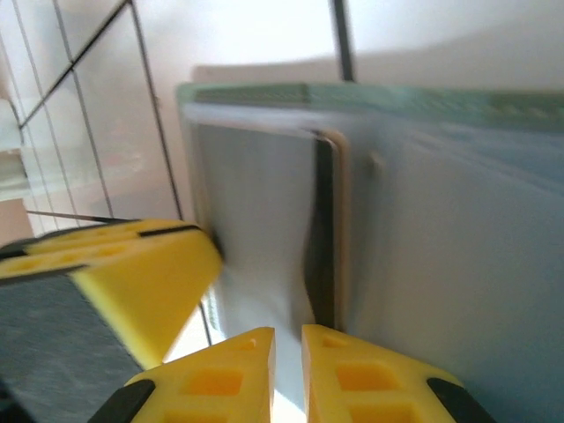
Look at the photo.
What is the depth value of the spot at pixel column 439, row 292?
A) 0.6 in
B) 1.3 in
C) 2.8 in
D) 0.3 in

C

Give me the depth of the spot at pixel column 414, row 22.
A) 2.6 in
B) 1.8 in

A

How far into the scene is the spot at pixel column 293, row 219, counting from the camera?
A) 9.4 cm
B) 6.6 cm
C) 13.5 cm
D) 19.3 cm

A

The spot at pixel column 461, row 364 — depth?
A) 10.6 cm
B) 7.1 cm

B

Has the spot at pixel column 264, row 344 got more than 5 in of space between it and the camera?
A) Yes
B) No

B

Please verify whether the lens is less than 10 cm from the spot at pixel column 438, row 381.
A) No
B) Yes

B

